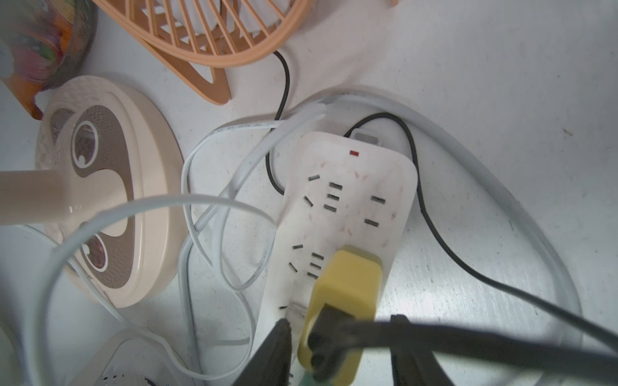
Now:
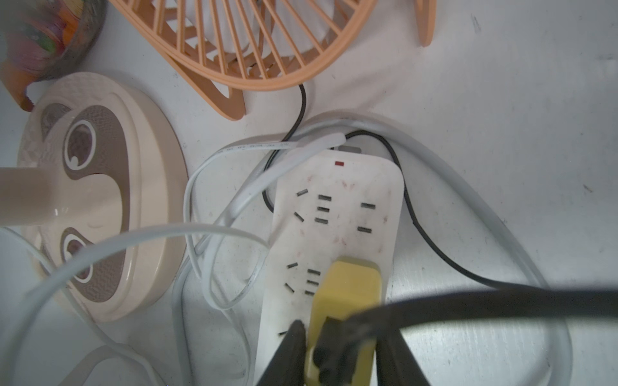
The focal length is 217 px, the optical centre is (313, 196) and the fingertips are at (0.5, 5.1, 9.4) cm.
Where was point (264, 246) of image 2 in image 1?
[273, 226]
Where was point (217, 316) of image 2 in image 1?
[223, 293]
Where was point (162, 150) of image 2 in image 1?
[157, 141]
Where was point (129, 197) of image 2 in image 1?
[132, 189]
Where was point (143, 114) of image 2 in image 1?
[138, 110]
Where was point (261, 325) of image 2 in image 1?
[263, 299]
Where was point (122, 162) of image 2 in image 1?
[123, 157]
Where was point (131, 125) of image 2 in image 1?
[128, 121]
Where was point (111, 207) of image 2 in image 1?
[118, 199]
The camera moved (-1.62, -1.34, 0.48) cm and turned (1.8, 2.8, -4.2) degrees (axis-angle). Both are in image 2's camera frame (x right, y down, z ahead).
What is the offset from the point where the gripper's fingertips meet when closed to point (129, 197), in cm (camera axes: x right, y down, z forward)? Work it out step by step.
Same point in image 1: (132, 189)
Lens distortion: small
Without the rotation = (132, 189) rotated by (-1.8, -2.8, 4.2) degrees = (114, 181)
Parallax in y = 181 - 197 = -16 px
Pixels from centre = 181 - 196 = -15 px
Depth = (focal length · move down - pixels from centre · move ahead) / parallax = (217 · (-1.34) - (-15) · 0.48) / (-16) = (-290.78 - (-7.2)) / (-16) = -283.58 / (-16) = 17.7 cm
Right of the camera = (x - centre x) · depth / focal length = (129 - 313) · 17.7 / 217 = -15.0 cm
Down from the camera = (y - centre y) · depth / focal length = (197 - 196) · 17.7 / 217 = 0.1 cm
Offset = (right, down, depth) - fingertips = (-15.0, 0.1, 17.7) - (0.5, 5.1, 9.4) = (-15.5, -5.0, 8.3) cm
Between the fingers? no
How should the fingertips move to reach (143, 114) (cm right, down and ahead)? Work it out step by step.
Same point in image 1: (138, 110)
Lens distortion: small
Without the rotation = (138, 110) rotated by (-1.8, -2.8, 4.2) degrees = (129, 101)
Parallax in x = 129 - 143 = -14 px
Pixels from centre = 129 - 313 = -184 px
Depth = (focal length · move right - pixels from centre · move ahead) / parallax = (217 · (-1.62) - (-184) · 0.48) / (-14) = (-351.54 - (-88.32)) / (-14) = -263.22 / (-14) = 18.8 cm
Right of the camera ≈ -14.8 cm
Down from the camera ≈ -6.7 cm
Offset = (right, down, depth) - fingertips = (-14.8, -6.7, 18.8) - (0.5, 5.1, 9.4) = (-15.3, -11.8, 9.4) cm
Between the fingers? no
